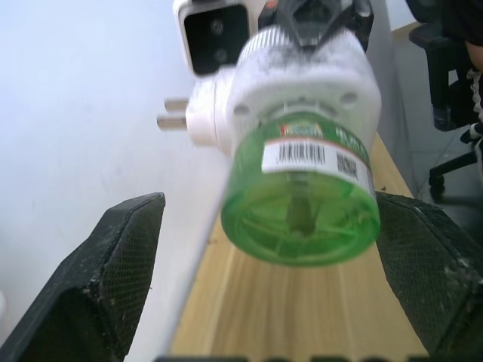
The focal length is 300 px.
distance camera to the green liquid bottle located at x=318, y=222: 83 mm
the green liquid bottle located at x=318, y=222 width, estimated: 41 mm
